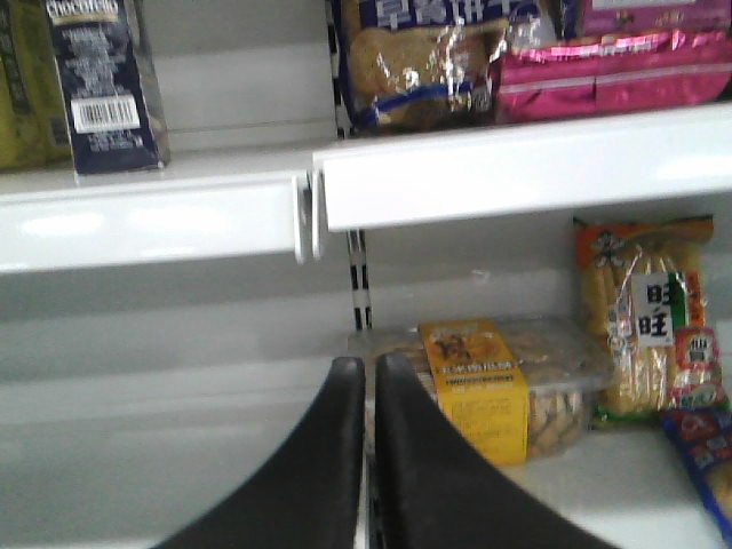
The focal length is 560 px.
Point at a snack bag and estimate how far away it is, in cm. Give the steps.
Position in the image: (644, 302)
Edge pixels: (643, 224), (658, 410)
Apparent span = sqrt((658 - 643)^2 + (410 - 224)^2) = 187 px
Actual span ≈ 17.3 cm
Distance from the camera = focal length * actual span / apparent span = 560 * 17.3 / 187 = 51.8 cm
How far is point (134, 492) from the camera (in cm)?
51.2
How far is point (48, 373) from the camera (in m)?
0.63
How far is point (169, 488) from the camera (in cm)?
51.3
